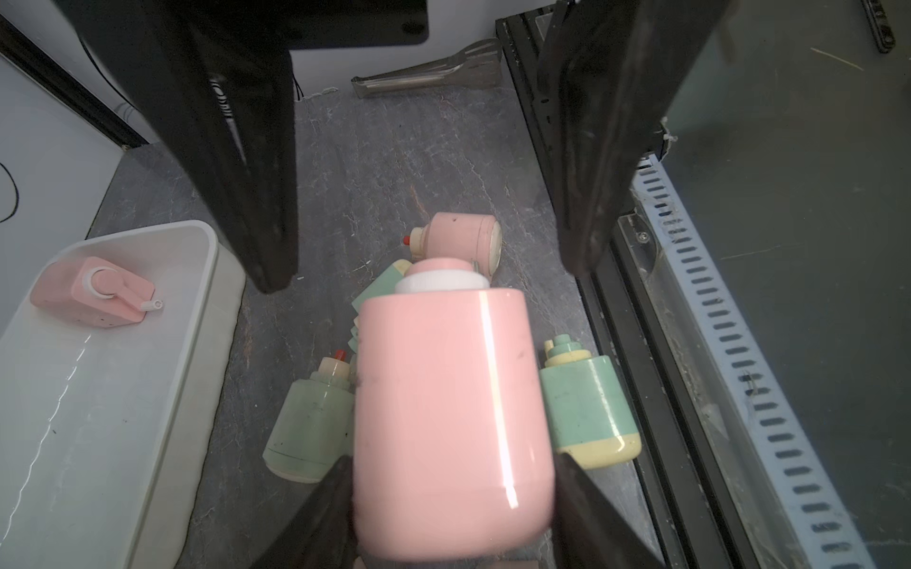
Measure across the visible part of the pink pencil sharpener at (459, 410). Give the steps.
Actual span ≈ 5.2 cm
Edge pixels: (355, 410), (544, 410)
Apparent span = 544 - 355 = 189 px
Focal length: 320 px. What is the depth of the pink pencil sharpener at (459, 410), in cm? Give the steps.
Distance from the camera = focal length * actual span / apparent span = 320 * 5.2 / 189 = 8.8 cm
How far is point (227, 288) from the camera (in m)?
0.366
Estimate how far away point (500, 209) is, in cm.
39.0
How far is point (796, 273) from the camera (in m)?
0.300
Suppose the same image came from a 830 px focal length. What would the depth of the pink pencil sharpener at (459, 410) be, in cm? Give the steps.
Distance from the camera = focal length * actual span / apparent span = 830 * 5.2 / 189 = 22.8 cm
